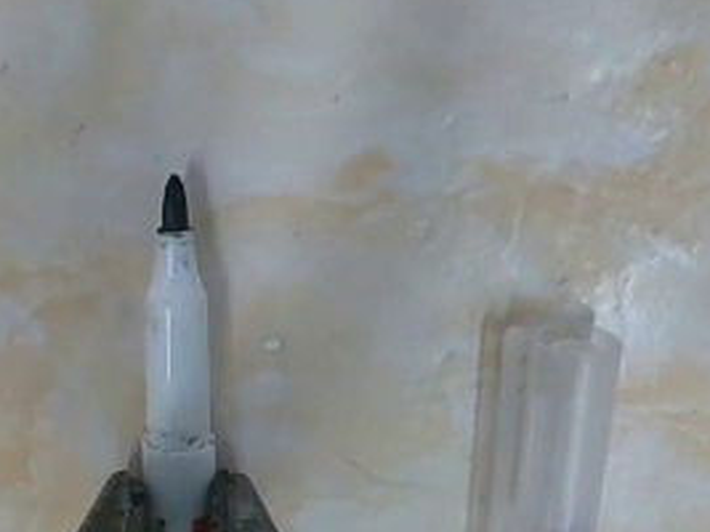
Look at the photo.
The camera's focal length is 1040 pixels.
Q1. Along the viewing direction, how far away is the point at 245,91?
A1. 13 cm

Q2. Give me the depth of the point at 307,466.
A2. 15 cm

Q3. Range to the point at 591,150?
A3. 14 cm

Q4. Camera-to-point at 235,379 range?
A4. 14 cm

